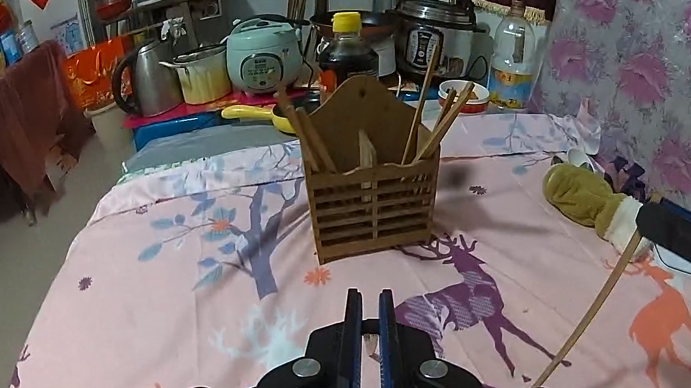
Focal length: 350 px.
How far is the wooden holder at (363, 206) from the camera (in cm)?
40.8
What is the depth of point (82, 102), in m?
1.389
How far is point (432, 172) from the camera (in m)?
0.381
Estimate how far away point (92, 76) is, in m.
1.347
